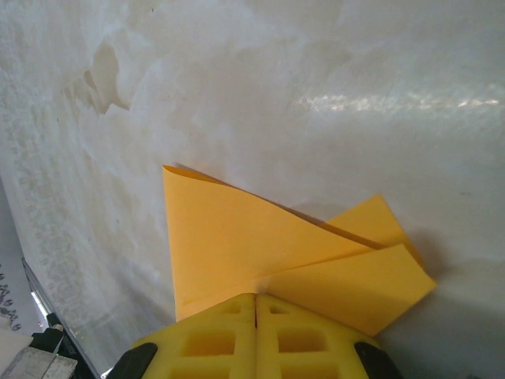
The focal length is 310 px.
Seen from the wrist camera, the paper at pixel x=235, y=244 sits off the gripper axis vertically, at 2 cm up.
